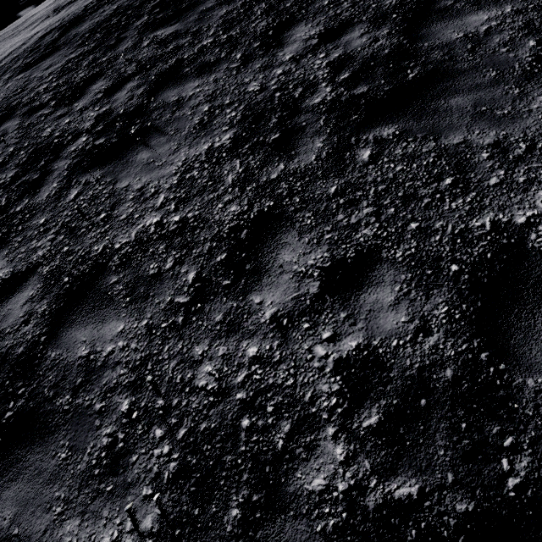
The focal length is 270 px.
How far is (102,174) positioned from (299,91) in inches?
124

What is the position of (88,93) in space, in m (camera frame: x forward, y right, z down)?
(5.47, -3.68, -3.58)

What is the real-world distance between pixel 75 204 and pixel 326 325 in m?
3.97

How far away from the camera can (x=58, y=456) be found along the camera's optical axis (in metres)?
2.36

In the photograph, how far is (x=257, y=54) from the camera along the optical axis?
14.8 feet

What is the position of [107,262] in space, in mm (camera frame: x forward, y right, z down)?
(3256, -1959, -97)

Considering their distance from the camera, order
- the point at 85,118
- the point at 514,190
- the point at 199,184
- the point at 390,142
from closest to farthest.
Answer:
the point at 514,190 → the point at 390,142 → the point at 199,184 → the point at 85,118

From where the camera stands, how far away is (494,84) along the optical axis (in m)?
3.03

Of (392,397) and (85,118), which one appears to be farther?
(85,118)

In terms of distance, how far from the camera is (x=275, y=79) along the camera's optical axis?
4.06m

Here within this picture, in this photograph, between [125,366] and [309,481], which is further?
[125,366]

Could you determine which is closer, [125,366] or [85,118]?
[125,366]

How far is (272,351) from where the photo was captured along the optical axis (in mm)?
2326

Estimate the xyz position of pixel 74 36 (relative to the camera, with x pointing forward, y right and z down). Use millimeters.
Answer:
(7211, -5217, -6231)

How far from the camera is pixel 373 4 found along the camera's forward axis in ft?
14.0

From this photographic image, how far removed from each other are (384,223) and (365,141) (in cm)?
114

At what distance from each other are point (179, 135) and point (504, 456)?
489 cm

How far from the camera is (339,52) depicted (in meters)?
3.96

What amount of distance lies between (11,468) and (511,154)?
17.9ft

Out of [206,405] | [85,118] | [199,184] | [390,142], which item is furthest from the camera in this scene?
[85,118]

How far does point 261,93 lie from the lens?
13.1 feet

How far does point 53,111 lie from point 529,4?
314 inches

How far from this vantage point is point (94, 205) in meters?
3.84
